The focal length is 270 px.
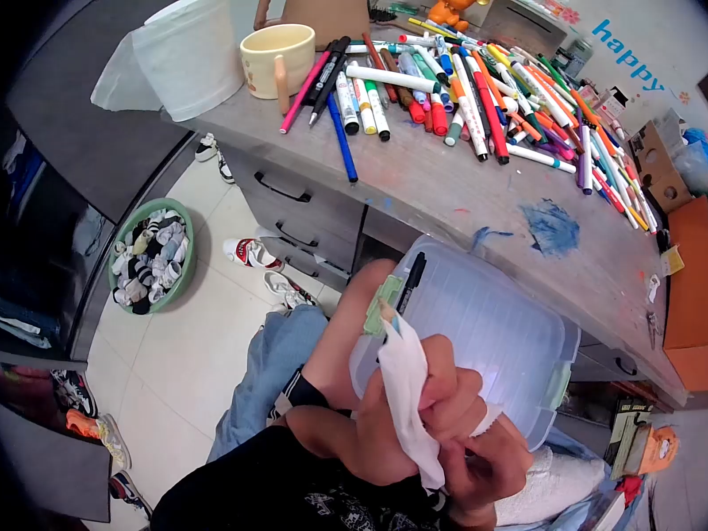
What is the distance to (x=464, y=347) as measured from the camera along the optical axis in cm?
29.5

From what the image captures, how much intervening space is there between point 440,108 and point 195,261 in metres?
1.080

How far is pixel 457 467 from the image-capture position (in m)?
0.147

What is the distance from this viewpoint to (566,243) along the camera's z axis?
251 mm

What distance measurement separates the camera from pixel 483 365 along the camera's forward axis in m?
0.289

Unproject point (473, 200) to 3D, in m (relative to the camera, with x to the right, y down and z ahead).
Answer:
(0.121, -0.068, 0.254)

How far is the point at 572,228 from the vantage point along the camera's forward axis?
0.260 m

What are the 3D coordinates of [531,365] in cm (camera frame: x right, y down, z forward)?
(24.0, 13.6, 29.6)

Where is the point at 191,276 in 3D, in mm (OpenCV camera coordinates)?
(-703, 39, 1019)

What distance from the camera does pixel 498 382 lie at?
0.934 ft

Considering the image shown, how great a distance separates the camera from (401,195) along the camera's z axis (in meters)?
0.248

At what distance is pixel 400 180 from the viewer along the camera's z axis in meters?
0.253

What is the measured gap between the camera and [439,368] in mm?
124

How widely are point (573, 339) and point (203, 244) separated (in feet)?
4.046

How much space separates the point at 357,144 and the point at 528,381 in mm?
366
